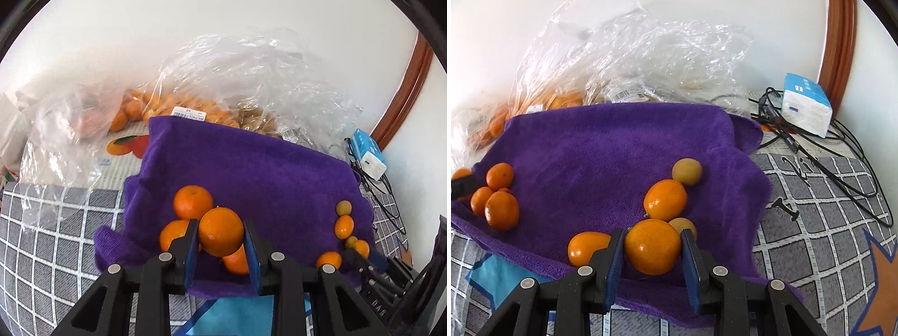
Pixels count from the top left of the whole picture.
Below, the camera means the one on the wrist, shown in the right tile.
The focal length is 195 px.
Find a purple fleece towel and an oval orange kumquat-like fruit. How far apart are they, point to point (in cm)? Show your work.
Purple fleece towel: at (602, 159), depth ≈ 21.7 cm
Oval orange kumquat-like fruit: at (653, 246), depth ≈ 10.2 cm
Difference across the image ≈ 8.5 cm
Depth difference = 21.7 − 10.2 = 11.5 cm
Distance = √(difference across the image² + depth difference²) = √(8.5² + 11.5²) = 14.3 cm
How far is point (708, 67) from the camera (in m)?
0.26
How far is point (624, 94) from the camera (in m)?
0.26
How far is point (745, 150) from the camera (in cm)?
20.6
